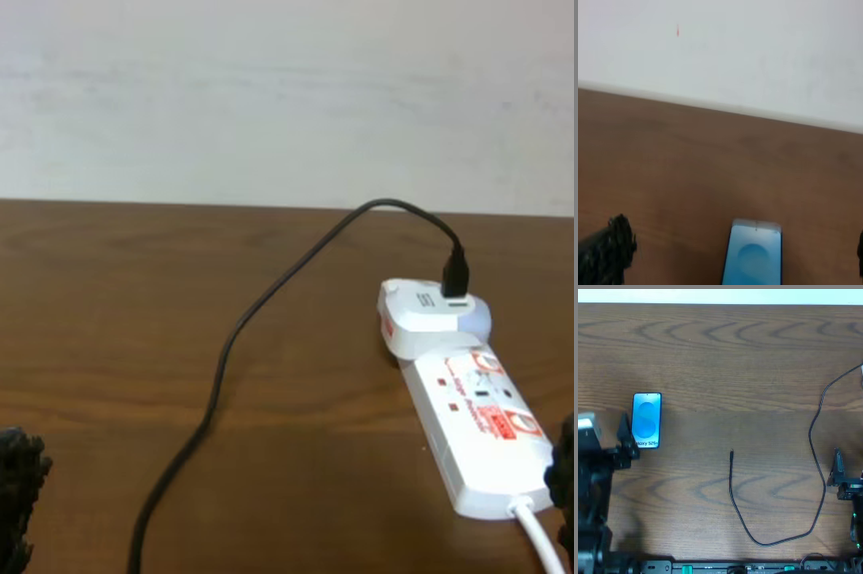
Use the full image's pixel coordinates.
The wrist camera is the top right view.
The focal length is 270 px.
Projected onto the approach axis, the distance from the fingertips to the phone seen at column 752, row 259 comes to 175 mm.
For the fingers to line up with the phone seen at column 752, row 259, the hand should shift 9 mm to the right.
